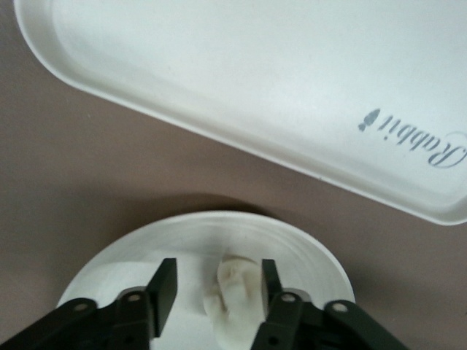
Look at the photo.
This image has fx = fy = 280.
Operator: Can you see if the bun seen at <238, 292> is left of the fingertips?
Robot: No
